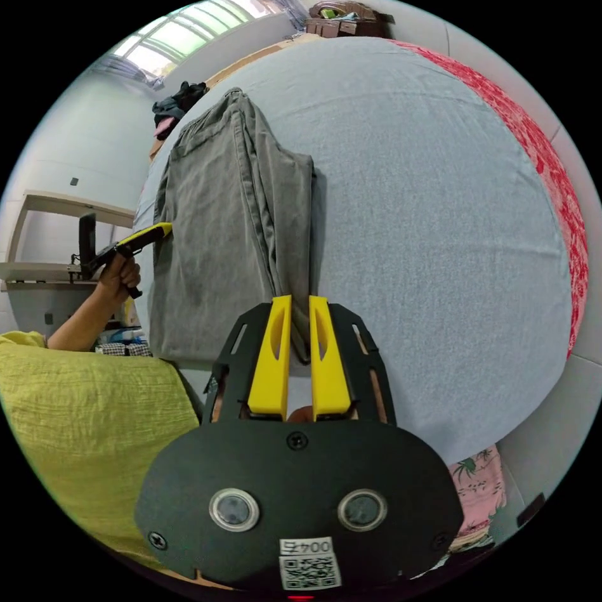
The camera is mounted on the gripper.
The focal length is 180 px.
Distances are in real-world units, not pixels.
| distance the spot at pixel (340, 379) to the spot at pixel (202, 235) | 25.4 centimetres |
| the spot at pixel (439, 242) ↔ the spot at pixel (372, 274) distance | 7.4 centimetres |
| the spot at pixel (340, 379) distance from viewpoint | 6.8 centimetres |
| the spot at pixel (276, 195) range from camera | 16.5 centimetres |
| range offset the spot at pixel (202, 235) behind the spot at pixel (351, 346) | 14.1 centimetres |
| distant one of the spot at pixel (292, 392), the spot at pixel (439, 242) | the spot at pixel (292, 392) |
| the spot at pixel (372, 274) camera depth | 15.4 centimetres |
